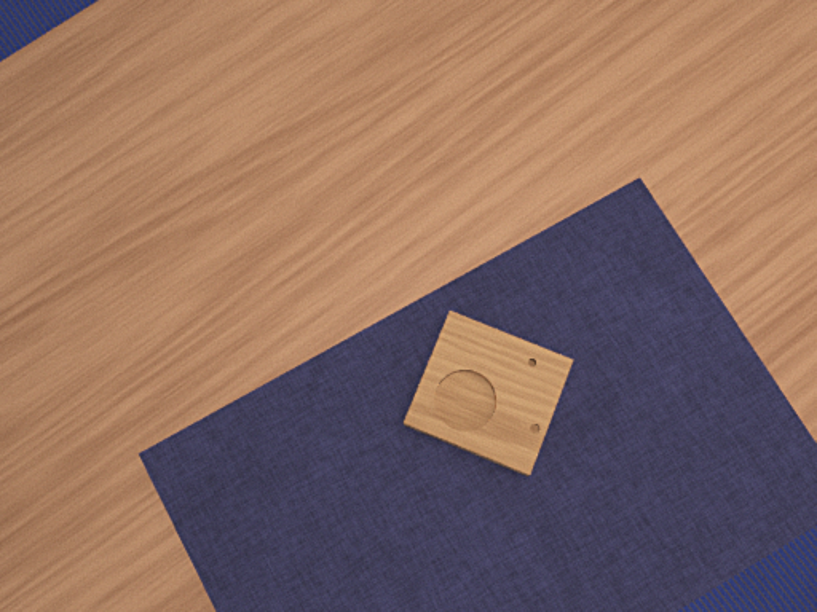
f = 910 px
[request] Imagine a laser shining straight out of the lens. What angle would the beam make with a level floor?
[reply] Roughly 77 degrees.
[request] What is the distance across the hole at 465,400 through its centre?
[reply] Roughly 5 cm.
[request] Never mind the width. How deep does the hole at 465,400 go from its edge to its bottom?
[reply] Roughly 1 cm.
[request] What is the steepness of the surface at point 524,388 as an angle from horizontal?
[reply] Roughly 0 degrees.
